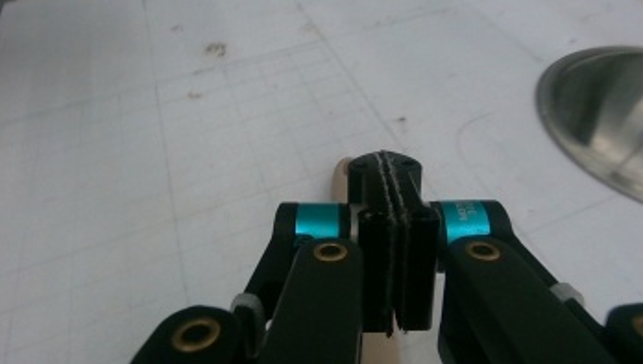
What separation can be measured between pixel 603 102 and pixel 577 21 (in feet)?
0.348

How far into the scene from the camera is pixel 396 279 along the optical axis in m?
0.075

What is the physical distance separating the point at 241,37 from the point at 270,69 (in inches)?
2.05

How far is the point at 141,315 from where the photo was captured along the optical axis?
173mm

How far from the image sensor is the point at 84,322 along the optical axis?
0.567 ft

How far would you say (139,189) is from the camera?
0.219 metres

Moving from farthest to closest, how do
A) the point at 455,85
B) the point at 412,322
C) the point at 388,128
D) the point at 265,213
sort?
the point at 455,85
the point at 388,128
the point at 265,213
the point at 412,322

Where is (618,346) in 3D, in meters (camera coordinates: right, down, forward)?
(0.039, 0.022, 0.052)

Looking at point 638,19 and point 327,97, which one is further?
point 638,19

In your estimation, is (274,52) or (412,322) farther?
(274,52)

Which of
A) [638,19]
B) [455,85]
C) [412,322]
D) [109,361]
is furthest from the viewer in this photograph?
[638,19]

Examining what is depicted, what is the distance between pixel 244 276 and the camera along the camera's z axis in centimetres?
18.0

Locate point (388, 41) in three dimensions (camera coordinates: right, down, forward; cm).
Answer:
(5.0, -10.5, 29.4)

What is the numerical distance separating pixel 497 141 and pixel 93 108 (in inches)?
10.02

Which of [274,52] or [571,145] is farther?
[274,52]

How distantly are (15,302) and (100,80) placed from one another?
16.5 cm

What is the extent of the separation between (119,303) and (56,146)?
0.406 feet

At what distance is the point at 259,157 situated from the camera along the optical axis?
22.7cm

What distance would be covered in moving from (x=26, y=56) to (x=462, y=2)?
349mm

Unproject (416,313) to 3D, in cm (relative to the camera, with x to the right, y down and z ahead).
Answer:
(1.8, 2.5, 7.6)

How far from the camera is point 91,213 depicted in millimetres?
211

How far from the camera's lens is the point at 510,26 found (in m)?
0.297

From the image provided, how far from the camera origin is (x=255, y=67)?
28.5 centimetres
